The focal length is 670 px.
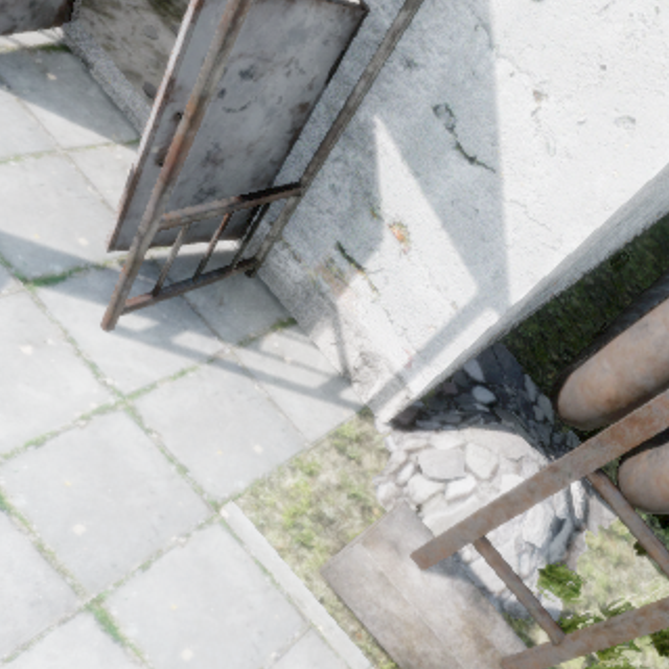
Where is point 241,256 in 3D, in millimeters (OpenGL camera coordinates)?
(-695, 561, -5702)

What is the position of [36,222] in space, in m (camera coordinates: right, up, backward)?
(-2.08, 0.72, -5.43)

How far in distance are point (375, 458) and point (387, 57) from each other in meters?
2.93

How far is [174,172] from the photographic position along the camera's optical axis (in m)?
4.13

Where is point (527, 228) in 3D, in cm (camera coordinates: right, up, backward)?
(129, 67, -449)

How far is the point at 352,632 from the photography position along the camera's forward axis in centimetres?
452

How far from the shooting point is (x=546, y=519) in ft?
18.1

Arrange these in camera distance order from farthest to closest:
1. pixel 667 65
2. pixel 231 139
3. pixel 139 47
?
pixel 139 47
pixel 231 139
pixel 667 65

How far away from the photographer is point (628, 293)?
9.98 meters

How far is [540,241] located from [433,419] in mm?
2238

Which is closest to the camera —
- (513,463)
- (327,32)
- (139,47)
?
(327,32)

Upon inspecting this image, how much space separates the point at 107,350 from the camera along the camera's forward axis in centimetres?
504

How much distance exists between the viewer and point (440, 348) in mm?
5235

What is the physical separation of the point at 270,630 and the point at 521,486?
1.97 metres

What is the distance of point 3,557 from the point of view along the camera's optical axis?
153 inches

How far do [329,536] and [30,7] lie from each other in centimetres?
478

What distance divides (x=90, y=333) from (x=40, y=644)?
2172mm

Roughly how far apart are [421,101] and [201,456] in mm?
2821

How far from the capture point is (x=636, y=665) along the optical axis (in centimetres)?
560

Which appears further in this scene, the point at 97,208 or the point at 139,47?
the point at 139,47

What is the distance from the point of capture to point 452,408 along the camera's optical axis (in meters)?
6.34

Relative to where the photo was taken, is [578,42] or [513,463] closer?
[578,42]
